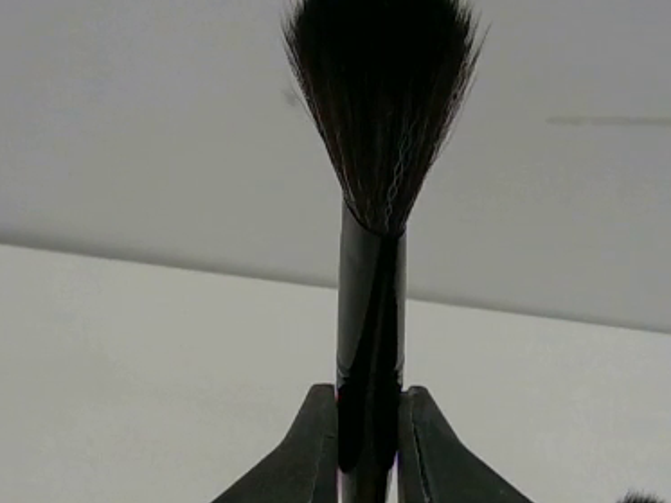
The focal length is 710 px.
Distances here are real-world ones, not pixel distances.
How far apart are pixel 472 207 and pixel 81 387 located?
24.0cm

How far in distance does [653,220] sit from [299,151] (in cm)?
19.4

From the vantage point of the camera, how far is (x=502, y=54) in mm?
330

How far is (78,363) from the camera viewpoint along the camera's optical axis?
414mm

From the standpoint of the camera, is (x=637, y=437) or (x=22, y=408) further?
(x=22, y=408)

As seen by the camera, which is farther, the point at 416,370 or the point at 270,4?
the point at 416,370

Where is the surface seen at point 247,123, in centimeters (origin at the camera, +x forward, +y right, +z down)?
(39.4, -4.7, -6.9)

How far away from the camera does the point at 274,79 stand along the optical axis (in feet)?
1.221

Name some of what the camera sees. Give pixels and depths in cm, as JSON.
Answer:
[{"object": "brush", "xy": [384, 61], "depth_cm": 8.4}]

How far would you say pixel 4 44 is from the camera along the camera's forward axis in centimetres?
40.3

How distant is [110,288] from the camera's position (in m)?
0.458

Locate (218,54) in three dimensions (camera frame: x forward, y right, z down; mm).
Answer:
(372, -59, -100)

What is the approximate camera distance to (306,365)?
40.2 centimetres

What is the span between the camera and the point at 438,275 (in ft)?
1.410

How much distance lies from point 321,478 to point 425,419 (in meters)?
0.032

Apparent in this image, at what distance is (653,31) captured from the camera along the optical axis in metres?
0.304

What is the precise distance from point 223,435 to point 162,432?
1.31 inches

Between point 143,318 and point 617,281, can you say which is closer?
point 617,281
